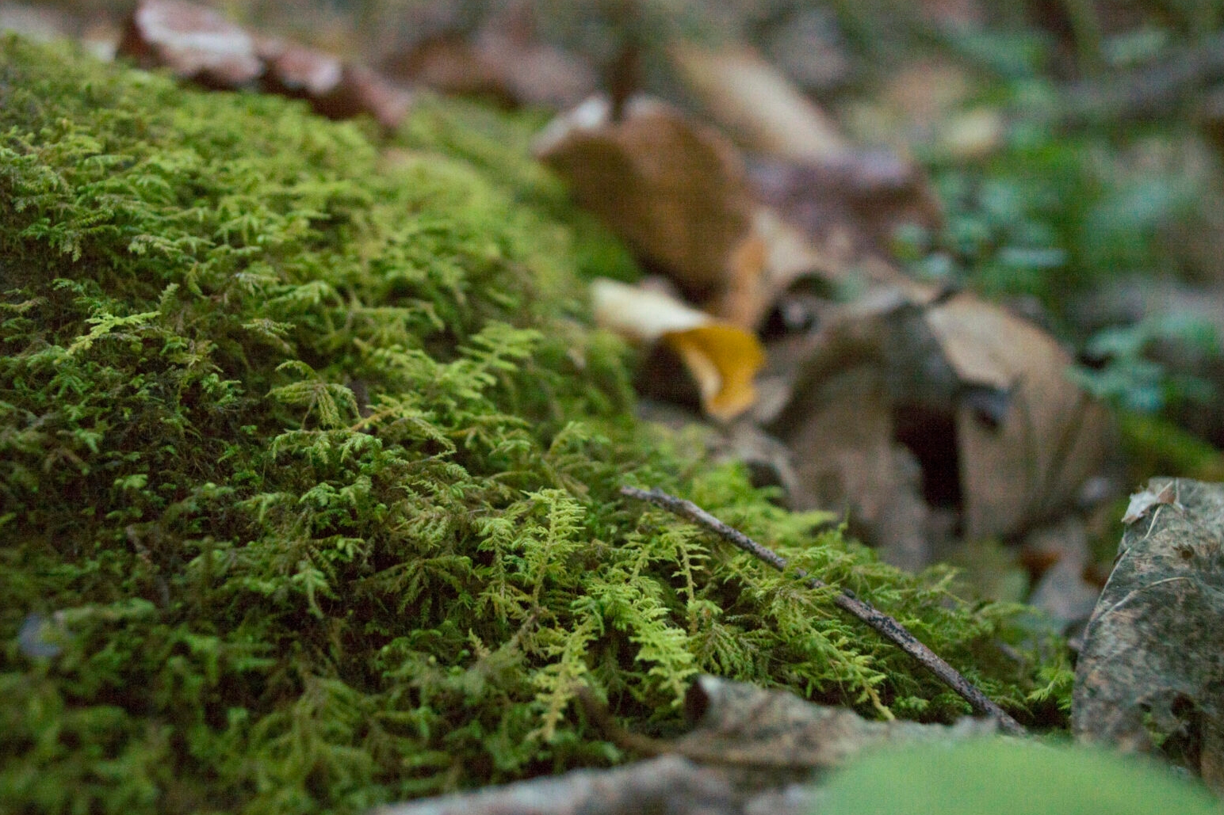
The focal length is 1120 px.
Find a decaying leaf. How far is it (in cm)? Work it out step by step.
Pixel: (934, 420)
Endpoints: (763, 380), (1104, 453)
Size in pixels = √((1104 - 763)² + (453 - 380)²) = 349 px
Real size ≈ 6.1 cm
Depth = focal length · real size / size in pixels = 1120 · 6.1 / 349 = 19.6 cm
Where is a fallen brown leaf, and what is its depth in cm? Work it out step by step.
Pixel: (1014, 418)
Endpoints: (977, 296), (1042, 516)
Size in pixels = √((1042 - 977)² + (516 - 296)²) = 229 px
Real size ≈ 4.1 cm
Depth = focal length · real size / size in pixels = 1120 · 4.1 / 229 = 20.1 cm
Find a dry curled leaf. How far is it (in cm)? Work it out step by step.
Pixel: (256, 61)
Endpoints: (128, 21), (408, 109)
Size in pixels = √((408 - 128)² + (109 - 21)²) = 294 px
Real size ≈ 5.1 cm
Depth = focal length · real size / size in pixels = 1120 · 5.1 / 294 = 19.4 cm
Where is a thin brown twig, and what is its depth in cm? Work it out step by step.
Pixel: (841, 599)
Endpoints: (625, 486), (1027, 730)
Size in pixels = √((1027 - 625)² + (730 - 486)²) = 470 px
Real size ≈ 5.4 cm
Depth = focal length · real size / size in pixels = 1120 · 5.4 / 470 = 12.9 cm
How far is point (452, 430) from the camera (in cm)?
13.8
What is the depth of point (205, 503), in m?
0.121
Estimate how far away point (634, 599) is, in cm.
12.7
